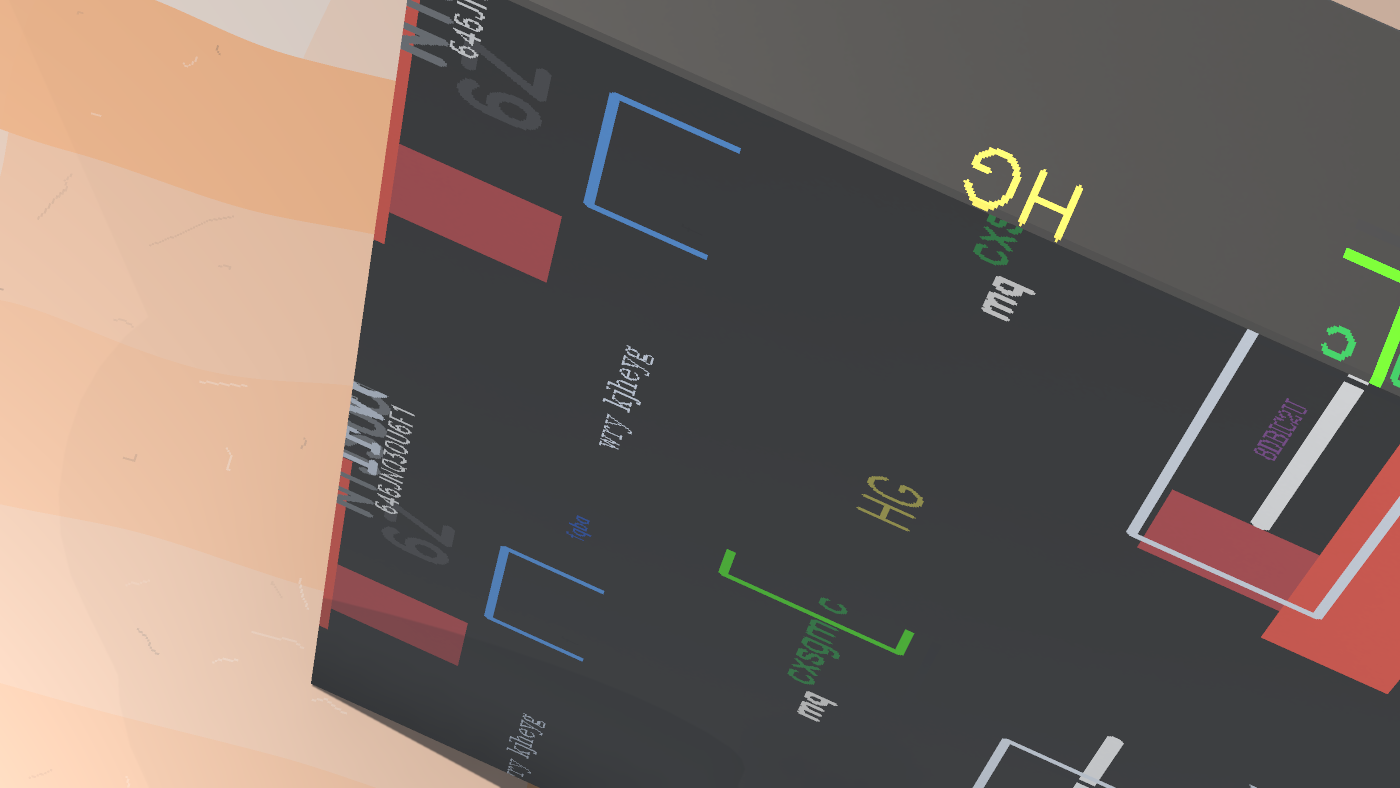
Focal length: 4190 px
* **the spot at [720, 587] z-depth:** 27.4in.
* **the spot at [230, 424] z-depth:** 33.0in.
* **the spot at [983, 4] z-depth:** 22.3in.
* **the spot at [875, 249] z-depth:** 22.7in.
